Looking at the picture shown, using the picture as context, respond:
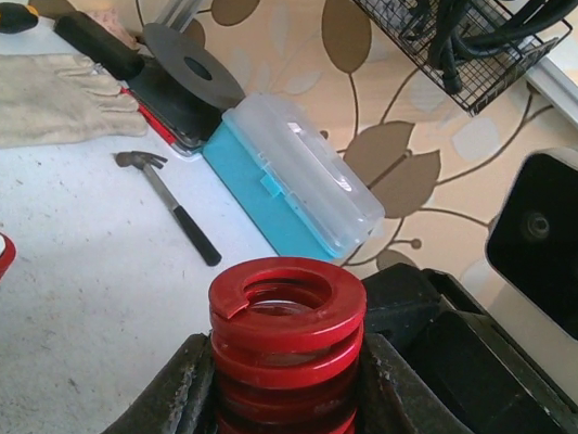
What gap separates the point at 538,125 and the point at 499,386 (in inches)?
22.15

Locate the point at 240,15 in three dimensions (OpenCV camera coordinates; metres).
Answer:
(-0.085, -0.351, 0.729)

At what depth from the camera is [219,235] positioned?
1.737 feet

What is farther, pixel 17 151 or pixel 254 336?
pixel 17 151

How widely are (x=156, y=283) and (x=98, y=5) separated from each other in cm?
49.2

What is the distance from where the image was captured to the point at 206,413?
3.28 inches

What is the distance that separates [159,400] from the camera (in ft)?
0.216

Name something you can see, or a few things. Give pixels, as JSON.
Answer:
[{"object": "large red spring", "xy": [283, 314]}]

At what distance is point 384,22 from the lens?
0.555 m

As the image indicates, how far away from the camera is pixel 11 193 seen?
14.32 inches

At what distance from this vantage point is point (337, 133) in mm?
697

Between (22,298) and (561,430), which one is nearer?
(561,430)

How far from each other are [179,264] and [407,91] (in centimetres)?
42.3

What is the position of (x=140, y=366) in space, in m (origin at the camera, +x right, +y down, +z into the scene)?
(-0.120, 0.120, 0.340)

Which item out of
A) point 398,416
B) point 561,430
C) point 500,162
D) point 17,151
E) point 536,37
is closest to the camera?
point 398,416

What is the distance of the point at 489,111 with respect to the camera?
59.2cm

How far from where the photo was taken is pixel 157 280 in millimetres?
412

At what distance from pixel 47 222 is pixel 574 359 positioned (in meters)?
0.386
